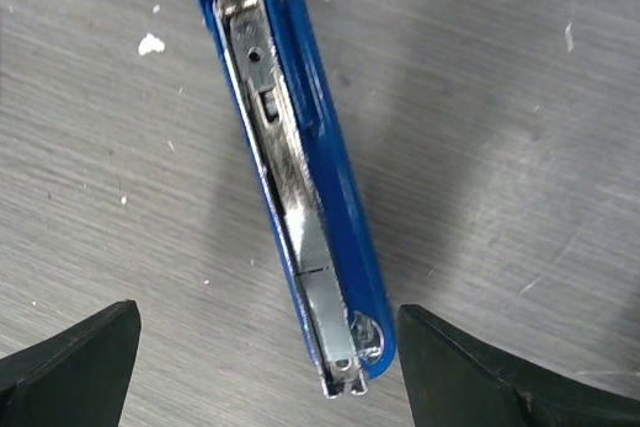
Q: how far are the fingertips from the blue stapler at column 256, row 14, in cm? Approx. 9.1 centimeters
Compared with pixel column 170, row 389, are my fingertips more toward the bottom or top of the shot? Top
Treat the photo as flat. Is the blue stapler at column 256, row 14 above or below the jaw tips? Above
